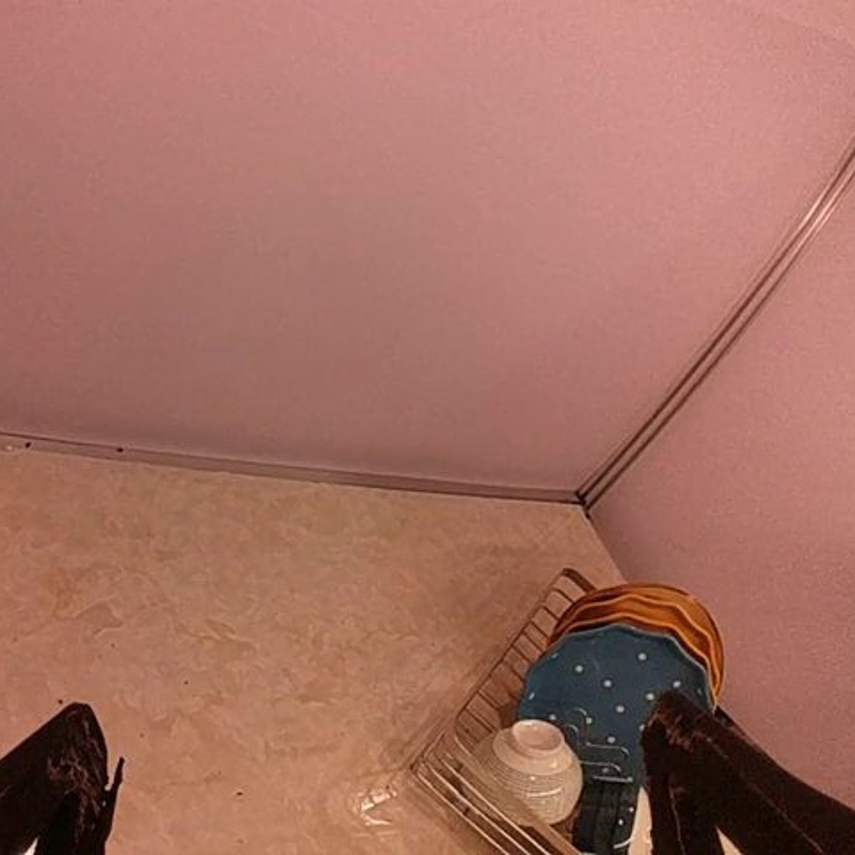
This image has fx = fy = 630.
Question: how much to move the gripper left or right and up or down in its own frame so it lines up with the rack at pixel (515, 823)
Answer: right by 12.2 cm, down by 39.1 cm

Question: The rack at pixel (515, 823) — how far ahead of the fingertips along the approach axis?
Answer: 18.5 cm

